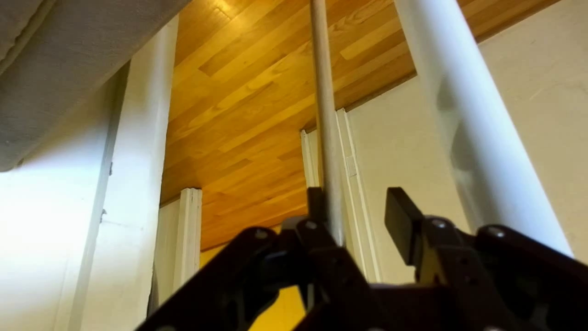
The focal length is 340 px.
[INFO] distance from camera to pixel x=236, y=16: 100.9 centimetres
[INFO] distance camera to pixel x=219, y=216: 235.3 centimetres
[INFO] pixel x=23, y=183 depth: 43.8 centimetres
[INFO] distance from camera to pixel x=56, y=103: 31.7 centimetres
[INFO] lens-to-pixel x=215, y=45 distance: 109.7 centimetres
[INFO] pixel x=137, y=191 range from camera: 51.9 centimetres
